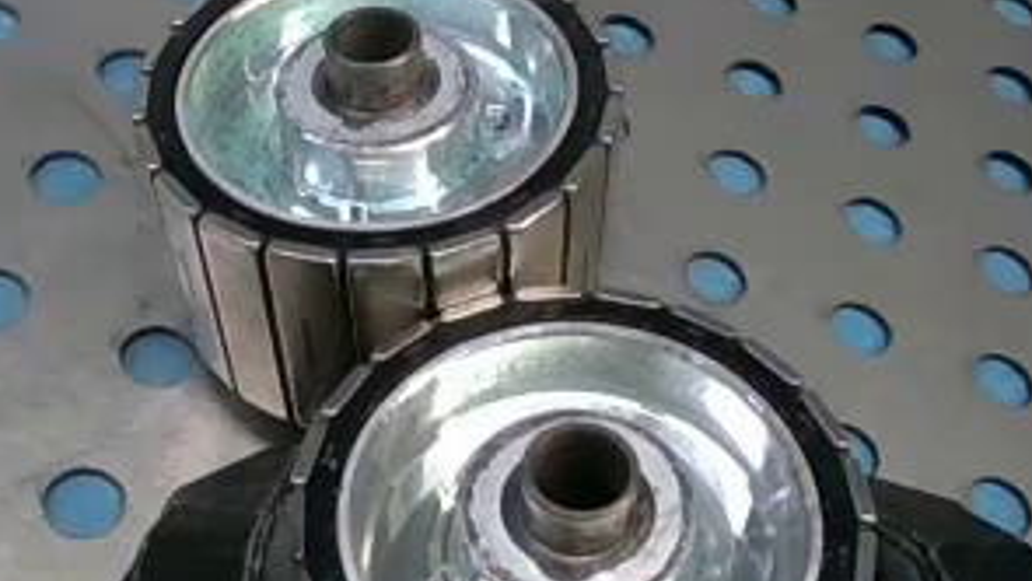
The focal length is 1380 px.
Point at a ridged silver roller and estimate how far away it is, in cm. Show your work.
Position in the image: (386, 120)
Edge pixels: (173, 246), (600, 45)
Apparent size = sqrt((600 - 173)**2 + (246 - 45)**2) = 472 px
True size ~ 3.8 cm
Distance = focal length * true size / apparent size = 1380 * 3.8 / 472 = 11.1 cm
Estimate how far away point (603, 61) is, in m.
0.111
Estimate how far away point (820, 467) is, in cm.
9.0
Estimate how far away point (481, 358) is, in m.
0.100
